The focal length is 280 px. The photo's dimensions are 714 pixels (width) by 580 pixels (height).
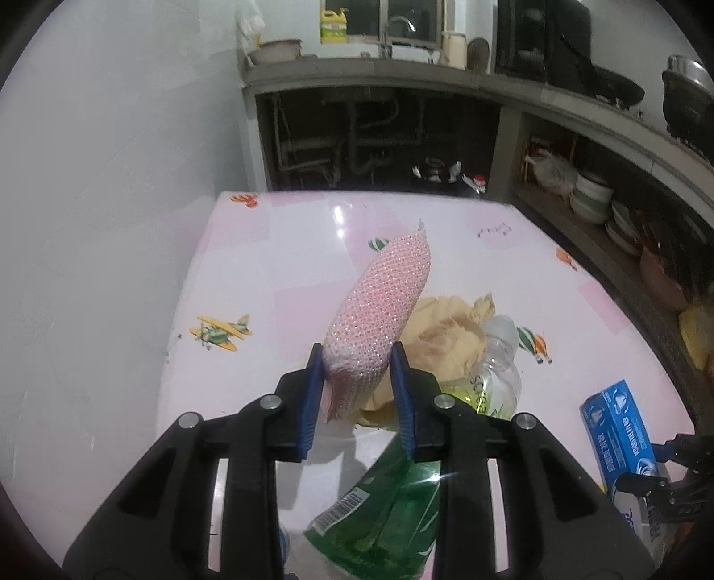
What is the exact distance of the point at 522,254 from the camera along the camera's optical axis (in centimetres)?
36.3

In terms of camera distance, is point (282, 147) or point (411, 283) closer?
point (411, 283)

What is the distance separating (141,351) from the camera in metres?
0.20

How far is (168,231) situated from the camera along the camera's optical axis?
12.07 inches

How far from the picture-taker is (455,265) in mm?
342

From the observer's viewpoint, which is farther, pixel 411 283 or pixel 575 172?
pixel 575 172

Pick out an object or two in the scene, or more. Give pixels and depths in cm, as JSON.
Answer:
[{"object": "sponge", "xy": [379, 308], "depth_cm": 12.3}, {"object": "worktop", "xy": [277, 250], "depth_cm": 36.2}]

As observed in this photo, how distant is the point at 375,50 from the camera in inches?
42.41

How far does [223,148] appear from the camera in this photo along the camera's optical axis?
595 mm

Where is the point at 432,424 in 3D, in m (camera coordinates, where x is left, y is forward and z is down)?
(-0.021, 0.070, 0.041)

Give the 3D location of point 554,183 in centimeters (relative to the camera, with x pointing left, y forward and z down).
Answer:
(-75.7, 81.2, -39.3)

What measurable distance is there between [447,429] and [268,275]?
0.29 m

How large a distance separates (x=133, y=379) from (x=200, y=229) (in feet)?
1.08

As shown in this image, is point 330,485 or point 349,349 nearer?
point 349,349

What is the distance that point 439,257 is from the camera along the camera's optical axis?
356mm

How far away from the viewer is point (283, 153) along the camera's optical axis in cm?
136.5

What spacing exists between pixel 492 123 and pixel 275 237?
1.16 meters

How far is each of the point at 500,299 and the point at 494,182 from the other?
966mm
